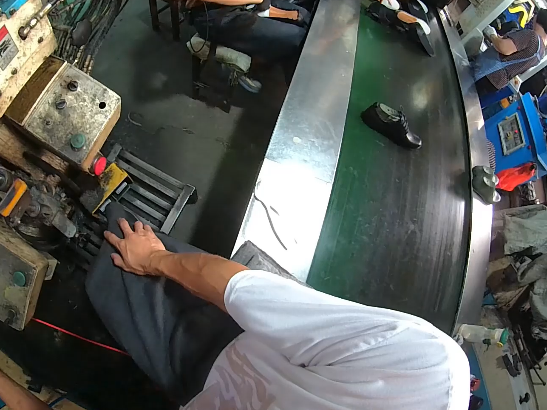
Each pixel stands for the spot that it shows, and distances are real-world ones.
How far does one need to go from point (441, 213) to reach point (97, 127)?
1.283 metres

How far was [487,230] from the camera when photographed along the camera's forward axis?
3.365ft

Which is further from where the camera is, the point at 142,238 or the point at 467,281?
the point at 467,281

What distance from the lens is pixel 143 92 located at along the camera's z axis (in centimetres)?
145.7

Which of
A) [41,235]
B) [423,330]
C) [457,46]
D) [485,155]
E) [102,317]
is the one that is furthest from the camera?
[457,46]

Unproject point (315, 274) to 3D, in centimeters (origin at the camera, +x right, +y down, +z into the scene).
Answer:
(12.7, 21.1, 76.8)

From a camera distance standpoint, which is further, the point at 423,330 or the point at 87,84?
the point at 87,84

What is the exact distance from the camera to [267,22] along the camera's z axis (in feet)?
3.029

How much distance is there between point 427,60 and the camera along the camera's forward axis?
120.4cm

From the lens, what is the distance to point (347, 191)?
85.1cm

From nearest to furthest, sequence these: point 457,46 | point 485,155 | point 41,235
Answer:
point 41,235 < point 485,155 < point 457,46

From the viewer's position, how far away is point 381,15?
3.656ft

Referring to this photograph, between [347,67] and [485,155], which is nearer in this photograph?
[347,67]

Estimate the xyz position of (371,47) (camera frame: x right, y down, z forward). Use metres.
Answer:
(0.491, -0.752, 1.043)

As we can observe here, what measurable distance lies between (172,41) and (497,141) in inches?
128.18

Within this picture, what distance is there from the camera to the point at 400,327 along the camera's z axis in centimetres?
18.1

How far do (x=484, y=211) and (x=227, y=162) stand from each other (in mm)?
1453

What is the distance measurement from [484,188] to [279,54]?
1262 mm

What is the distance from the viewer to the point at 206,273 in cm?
36.0

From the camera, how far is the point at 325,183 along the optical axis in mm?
792

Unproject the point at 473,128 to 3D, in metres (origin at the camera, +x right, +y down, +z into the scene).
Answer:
(1.217, -0.423, 1.191)

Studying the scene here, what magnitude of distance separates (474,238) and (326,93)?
38.11 inches

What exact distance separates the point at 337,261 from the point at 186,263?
0.524m
